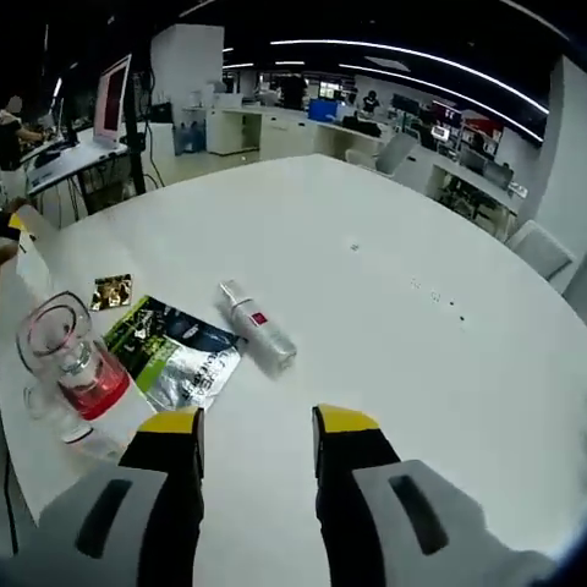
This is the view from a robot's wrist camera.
Would the left-right distance between the monitor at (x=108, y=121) and the small white bottle at (x=273, y=351) start shrinking if the monitor rolled toward the left of the picture? -> no
Reading the picture downward from its upper edge, which comes last, the small white bottle at (x=273, y=351) or the monitor? -> the small white bottle
From the camera's view, is the claim 'the small white bottle at (x=273, y=351) is not right of the monitor' mistaken? -> yes
With y pointing up, when moving the mouse from the monitor to the small white bottle at (x=273, y=351), is the vertical offset negative or positive? -> negative
